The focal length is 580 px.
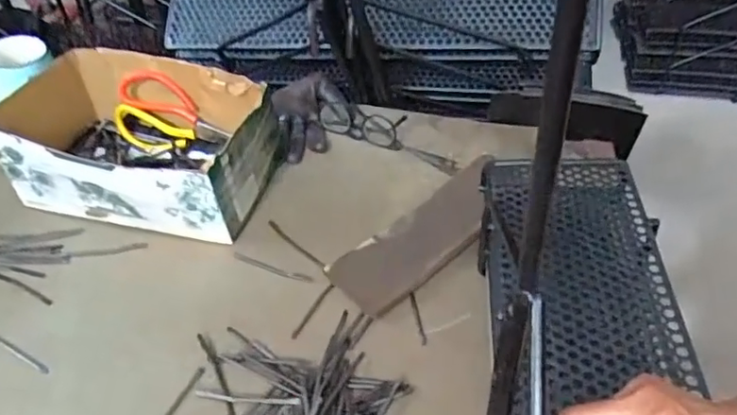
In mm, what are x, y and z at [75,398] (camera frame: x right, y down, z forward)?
(-264, 172, 532)

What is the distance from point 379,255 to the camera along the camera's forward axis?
61.4 cm

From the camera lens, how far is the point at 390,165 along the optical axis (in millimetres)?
738

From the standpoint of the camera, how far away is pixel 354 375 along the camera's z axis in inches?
20.63

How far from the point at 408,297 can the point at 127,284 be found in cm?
29.7

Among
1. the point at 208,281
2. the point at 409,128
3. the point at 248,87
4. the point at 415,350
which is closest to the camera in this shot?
the point at 415,350

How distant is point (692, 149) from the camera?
1.596 meters

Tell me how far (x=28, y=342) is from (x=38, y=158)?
0.647 ft

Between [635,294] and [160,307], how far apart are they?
445 mm

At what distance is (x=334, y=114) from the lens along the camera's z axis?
0.793 metres

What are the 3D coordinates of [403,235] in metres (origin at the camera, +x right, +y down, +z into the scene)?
(0.038, 0.030, 0.630)

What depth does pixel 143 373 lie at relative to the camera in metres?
0.544

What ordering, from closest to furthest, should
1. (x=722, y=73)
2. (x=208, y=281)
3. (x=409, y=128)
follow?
(x=208, y=281) < (x=409, y=128) < (x=722, y=73)

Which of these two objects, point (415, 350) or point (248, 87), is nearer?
point (415, 350)

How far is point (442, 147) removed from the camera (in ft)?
2.462

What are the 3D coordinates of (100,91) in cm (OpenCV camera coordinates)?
(-35.9, -15.6, 78.7)

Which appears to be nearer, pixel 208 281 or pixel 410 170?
pixel 208 281

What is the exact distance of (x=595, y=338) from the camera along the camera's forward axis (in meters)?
0.442

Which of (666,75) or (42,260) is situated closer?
(42,260)

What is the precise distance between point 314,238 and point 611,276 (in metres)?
0.315

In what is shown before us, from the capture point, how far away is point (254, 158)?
2.205ft

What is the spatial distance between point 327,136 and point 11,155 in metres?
0.367

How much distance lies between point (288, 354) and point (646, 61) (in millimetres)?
1471
